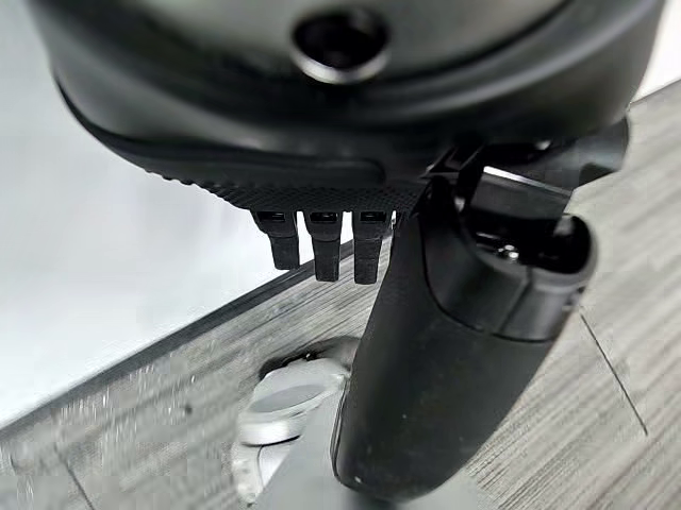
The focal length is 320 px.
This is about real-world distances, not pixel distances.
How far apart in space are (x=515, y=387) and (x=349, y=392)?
0.147 ft

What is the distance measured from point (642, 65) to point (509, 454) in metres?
0.699

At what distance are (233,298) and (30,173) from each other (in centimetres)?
35.2

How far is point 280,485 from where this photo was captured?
0.136 m

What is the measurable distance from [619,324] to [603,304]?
0.179 feet

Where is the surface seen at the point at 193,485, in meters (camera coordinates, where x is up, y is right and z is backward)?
(-0.328, -0.245, -0.487)

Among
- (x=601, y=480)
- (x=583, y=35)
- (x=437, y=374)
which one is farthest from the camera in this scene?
(x=601, y=480)

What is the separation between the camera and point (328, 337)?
55.4 cm

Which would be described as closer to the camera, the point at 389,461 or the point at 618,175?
the point at 389,461

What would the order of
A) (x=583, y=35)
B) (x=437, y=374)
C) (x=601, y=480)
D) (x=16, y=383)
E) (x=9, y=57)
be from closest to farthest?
(x=583, y=35) → (x=437, y=374) → (x=9, y=57) → (x=16, y=383) → (x=601, y=480)

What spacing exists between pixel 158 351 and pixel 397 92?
0.577m

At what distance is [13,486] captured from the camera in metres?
0.442

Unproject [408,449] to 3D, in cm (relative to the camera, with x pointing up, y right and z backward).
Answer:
(-3.9, 1.1, -7.0)

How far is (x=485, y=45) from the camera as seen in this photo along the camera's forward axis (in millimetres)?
39

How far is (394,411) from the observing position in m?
0.072

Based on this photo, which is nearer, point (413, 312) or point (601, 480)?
point (413, 312)

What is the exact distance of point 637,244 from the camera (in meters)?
0.724

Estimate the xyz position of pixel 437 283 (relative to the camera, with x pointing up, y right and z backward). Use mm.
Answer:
(-3, 16, -63)

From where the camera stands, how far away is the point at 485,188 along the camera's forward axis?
0.050 meters

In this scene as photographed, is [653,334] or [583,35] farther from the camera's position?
[653,334]

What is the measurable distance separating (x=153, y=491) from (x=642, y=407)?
909mm

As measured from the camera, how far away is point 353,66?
43 millimetres

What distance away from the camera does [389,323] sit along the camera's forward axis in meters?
0.081
